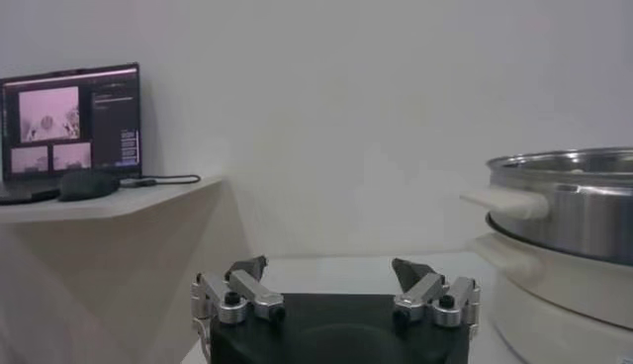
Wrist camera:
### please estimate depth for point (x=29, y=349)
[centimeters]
approx. 86.5 cm

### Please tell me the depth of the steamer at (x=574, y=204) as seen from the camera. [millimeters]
approx. 271 mm

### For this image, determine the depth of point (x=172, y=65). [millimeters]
approx. 730 mm

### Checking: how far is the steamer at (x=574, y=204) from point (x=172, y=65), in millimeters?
approx. 766 mm

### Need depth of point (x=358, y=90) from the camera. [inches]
approx. 26.9 in

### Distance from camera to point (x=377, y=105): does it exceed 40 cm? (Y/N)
Y

